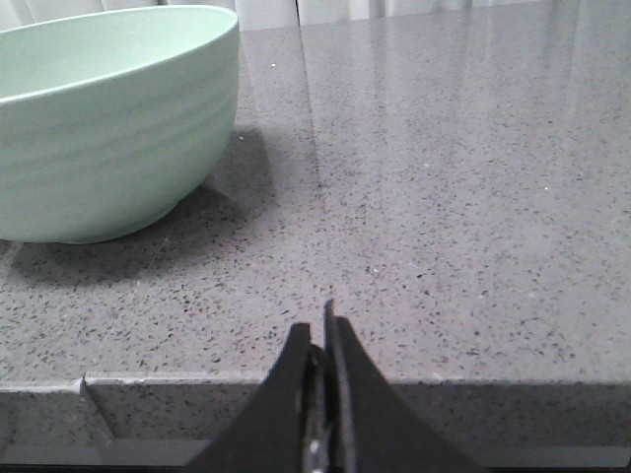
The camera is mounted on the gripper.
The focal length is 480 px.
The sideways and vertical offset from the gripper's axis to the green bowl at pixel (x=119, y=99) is 8.0 cm to the left and 5.0 cm up.
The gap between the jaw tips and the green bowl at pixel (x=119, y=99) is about 13.8 cm.
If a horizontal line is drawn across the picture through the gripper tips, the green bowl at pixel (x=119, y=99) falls above it.
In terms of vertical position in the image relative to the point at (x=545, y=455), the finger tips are further up.
